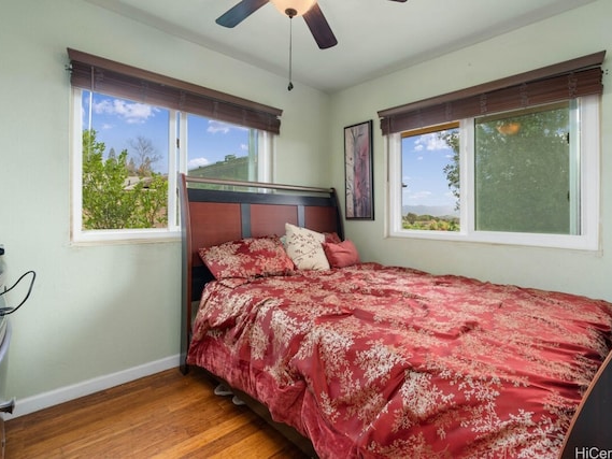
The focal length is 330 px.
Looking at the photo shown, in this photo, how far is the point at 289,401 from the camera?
57.7 inches

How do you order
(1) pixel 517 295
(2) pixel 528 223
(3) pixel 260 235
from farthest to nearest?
(3) pixel 260 235
(2) pixel 528 223
(1) pixel 517 295

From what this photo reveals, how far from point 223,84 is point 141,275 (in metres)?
1.68

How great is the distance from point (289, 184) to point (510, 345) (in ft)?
8.08

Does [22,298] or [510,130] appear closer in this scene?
[22,298]

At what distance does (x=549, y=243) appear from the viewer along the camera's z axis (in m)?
2.18

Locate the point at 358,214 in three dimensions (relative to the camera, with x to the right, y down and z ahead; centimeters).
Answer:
(55, -16, 334)

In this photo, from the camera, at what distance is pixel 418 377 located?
3.41 ft

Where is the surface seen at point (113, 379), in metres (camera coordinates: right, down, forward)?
(-1.30, 1.02, 2.26)

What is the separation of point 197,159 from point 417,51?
2.04 m

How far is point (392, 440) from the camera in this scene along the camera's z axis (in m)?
1.03

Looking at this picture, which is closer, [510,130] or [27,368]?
[27,368]

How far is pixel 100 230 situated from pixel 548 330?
2.64 metres

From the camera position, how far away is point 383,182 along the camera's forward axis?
313 cm

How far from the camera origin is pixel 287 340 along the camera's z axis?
1.52 m

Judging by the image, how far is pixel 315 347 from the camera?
1380mm

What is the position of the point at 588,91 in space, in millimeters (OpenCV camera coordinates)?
(1734, -843, 1919)

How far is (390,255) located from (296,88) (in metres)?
1.94

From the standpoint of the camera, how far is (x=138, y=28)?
7.64ft

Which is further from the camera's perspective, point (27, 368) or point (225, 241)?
point (225, 241)

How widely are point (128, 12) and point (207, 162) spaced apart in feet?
3.66

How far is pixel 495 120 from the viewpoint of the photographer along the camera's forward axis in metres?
2.47

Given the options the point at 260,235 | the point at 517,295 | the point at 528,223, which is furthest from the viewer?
the point at 260,235
